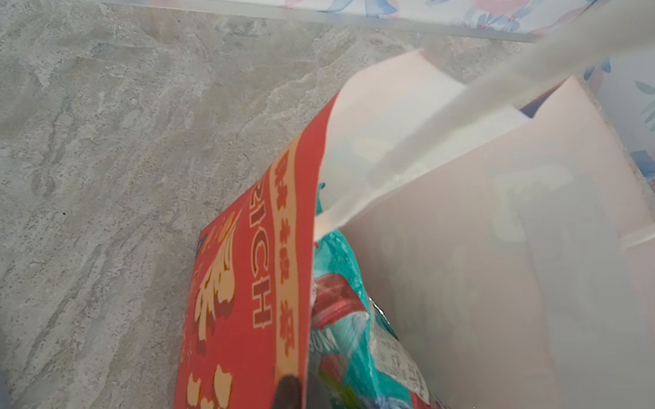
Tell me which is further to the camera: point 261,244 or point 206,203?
point 206,203

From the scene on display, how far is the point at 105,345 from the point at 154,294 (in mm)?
48

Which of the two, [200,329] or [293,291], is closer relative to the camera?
[293,291]

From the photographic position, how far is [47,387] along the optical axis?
0.279 metres

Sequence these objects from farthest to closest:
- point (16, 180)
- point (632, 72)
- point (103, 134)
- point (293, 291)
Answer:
point (632, 72)
point (103, 134)
point (16, 180)
point (293, 291)

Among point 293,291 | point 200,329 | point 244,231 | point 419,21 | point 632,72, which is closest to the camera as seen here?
point 293,291

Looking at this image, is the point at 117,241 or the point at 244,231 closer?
the point at 244,231

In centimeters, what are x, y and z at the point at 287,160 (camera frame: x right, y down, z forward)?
(-1.2, -1.2, 11.3)

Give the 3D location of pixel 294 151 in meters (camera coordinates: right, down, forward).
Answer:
(-0.010, -0.014, 0.111)

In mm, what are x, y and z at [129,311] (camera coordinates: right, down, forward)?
(-160, 79, 317)

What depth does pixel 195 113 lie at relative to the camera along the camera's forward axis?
40.5 centimetres

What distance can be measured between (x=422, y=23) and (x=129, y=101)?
465mm

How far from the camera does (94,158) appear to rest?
0.348 metres

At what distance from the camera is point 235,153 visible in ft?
1.332

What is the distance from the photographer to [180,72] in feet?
1.366

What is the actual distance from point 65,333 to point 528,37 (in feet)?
2.716

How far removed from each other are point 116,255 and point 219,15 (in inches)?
11.68

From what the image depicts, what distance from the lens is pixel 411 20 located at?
2.045 feet

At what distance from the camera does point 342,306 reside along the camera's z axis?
0.179 meters

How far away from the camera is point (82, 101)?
1.187ft

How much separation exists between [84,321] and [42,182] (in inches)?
4.62

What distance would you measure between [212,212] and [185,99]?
0.405ft

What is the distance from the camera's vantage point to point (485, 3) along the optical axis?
0.662 metres
